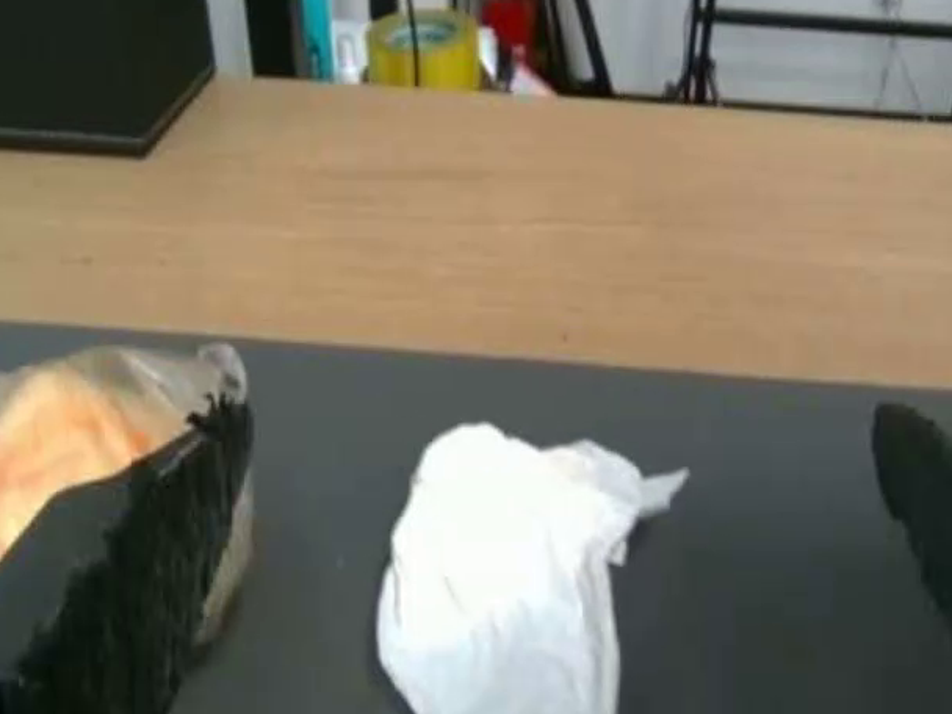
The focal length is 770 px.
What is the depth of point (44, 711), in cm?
7.5
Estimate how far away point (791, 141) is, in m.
0.525
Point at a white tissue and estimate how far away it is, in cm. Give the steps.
Position in the image: (494, 606)
Edges: (381, 597), (618, 660)
Apparent span = sqrt((618 - 381)^2 + (660 - 597)^2) = 245 px
Physical span: about 7.1 cm
Distance = focal length * physical span / apparent span = 770 * 7.1 / 245 = 22.3 cm
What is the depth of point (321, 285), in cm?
36.6
